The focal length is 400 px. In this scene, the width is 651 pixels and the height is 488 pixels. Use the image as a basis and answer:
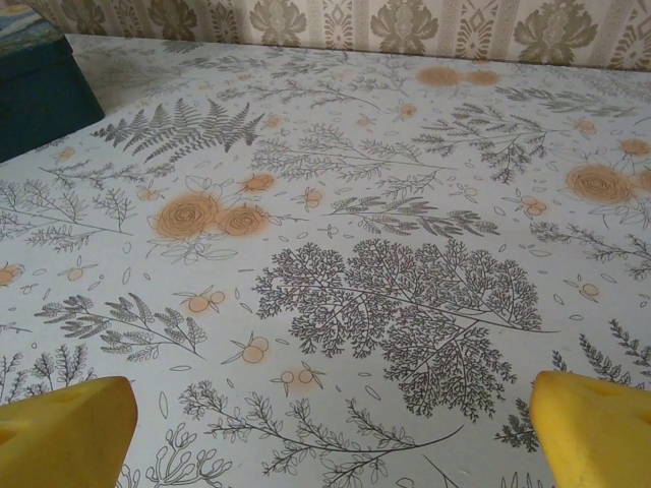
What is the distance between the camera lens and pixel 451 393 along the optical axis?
0.601ft

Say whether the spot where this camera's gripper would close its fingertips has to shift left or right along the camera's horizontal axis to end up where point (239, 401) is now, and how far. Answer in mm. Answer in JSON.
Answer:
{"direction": "left", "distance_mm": 44}

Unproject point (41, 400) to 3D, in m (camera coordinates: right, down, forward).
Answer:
(-0.057, 0.031, 0.078)

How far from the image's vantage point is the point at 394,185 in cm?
28.1

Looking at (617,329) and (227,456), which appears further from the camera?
(617,329)

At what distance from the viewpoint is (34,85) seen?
1.066ft

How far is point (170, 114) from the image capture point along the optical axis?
1.219 ft

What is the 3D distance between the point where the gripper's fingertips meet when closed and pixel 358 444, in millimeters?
95

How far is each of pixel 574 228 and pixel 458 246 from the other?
7.4 centimetres

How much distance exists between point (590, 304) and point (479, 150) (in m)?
0.140

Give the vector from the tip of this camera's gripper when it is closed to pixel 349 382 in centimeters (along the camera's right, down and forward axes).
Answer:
(0.9, 3.1, 9.7)

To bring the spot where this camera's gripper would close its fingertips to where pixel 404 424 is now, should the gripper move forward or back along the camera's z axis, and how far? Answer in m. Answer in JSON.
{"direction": "forward", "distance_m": 0.083}

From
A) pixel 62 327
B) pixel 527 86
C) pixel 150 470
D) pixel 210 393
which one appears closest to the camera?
pixel 150 470

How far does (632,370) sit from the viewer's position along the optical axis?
184 millimetres

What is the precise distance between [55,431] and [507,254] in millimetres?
227

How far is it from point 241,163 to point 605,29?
0.347m

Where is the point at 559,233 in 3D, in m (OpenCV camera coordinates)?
(0.142, -0.006, 0.241)

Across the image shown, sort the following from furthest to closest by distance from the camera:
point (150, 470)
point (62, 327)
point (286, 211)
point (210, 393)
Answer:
point (286, 211) > point (62, 327) > point (210, 393) > point (150, 470)

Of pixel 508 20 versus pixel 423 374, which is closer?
pixel 423 374

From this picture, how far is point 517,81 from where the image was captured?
14.29 inches

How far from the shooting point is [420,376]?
0.623 feet

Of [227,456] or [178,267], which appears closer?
[227,456]

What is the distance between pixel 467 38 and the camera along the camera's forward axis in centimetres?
39.7

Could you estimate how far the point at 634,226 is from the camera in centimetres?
24.0

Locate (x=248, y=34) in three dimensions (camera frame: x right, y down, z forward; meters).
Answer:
(-0.094, -0.248, 0.466)

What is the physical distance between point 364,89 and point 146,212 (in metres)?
0.224

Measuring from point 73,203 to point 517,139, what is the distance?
0.342 metres
